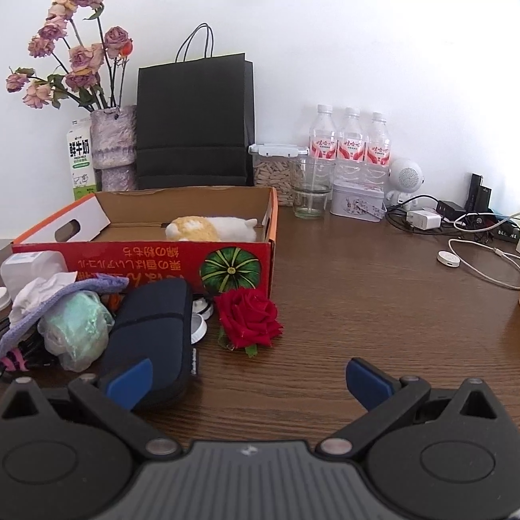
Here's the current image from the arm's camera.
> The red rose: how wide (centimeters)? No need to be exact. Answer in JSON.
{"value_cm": 5}
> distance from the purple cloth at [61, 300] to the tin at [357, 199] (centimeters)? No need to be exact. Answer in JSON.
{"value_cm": 53}
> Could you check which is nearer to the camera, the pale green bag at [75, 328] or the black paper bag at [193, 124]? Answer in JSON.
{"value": "pale green bag"}
